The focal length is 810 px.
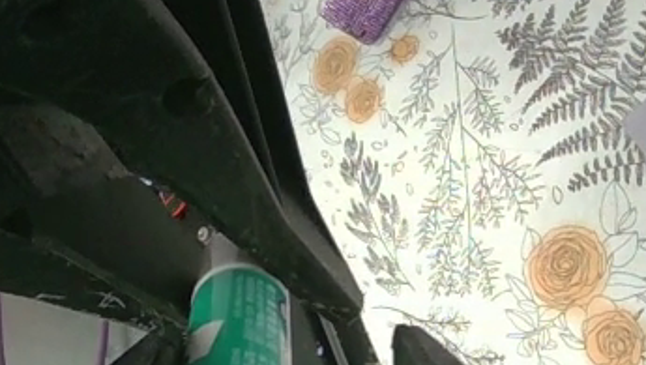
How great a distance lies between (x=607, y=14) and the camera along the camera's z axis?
400 millimetres

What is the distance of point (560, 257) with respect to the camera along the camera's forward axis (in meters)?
0.380

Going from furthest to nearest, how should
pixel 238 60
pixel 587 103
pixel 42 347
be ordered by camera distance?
pixel 42 347 → pixel 587 103 → pixel 238 60

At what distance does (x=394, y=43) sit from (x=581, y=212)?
0.169 m

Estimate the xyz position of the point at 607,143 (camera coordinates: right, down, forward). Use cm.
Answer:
(13.1, -1.8, 38.0)

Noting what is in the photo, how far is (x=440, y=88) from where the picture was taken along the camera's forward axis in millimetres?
459

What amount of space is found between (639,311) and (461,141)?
0.134m

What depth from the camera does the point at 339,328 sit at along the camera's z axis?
46.2 centimetres

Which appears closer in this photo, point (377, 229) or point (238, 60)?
point (238, 60)

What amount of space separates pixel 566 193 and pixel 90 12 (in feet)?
1.053

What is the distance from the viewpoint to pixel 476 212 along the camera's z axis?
0.419 meters

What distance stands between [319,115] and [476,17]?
0.390ft

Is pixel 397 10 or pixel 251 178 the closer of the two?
pixel 251 178

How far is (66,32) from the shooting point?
10.2 cm

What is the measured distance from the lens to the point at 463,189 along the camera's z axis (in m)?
0.428

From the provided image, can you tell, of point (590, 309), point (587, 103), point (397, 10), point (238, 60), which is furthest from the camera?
point (397, 10)

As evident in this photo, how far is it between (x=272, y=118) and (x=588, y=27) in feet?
0.879

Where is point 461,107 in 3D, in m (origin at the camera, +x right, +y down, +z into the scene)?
(0.074, -0.040, 0.445)

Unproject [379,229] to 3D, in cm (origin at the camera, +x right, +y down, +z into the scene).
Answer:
(3.1, 2.7, 46.1)

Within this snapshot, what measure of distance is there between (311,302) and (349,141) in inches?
12.90

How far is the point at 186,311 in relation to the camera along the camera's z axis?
0.168m

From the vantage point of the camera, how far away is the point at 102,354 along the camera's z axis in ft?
2.009
